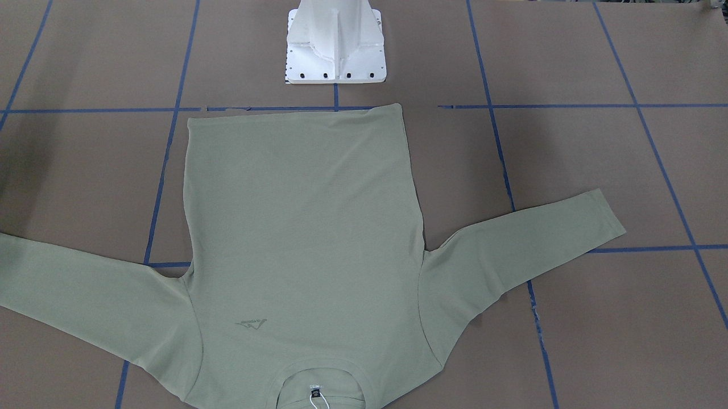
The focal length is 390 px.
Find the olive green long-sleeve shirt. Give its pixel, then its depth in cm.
(311, 271), 81.4 cm
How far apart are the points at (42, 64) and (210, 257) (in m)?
0.725
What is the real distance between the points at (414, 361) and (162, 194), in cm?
64.8
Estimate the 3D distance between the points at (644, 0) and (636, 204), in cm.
72.9
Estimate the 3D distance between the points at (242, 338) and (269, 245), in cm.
19.3
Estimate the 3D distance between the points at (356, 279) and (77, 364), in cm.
54.0
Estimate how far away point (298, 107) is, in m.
0.999
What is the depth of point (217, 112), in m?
0.973
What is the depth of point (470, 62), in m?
1.079
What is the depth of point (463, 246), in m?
0.854
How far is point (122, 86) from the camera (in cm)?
100.1
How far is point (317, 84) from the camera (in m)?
1.021
